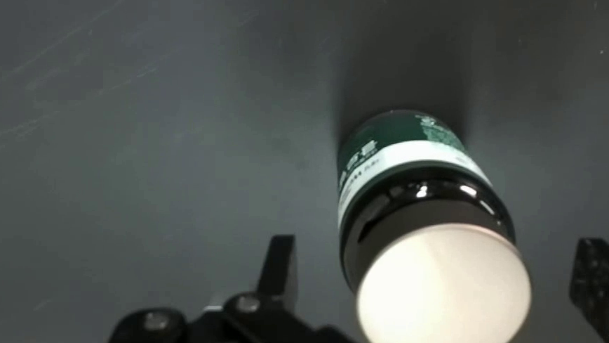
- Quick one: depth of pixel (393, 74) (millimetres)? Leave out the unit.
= 246
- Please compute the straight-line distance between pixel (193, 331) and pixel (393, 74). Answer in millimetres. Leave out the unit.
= 170
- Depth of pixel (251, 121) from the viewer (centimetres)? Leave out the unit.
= 25.9
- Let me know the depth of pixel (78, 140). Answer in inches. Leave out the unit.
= 10.5
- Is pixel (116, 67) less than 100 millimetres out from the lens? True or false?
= false
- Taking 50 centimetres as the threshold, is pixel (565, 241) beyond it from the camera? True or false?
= false
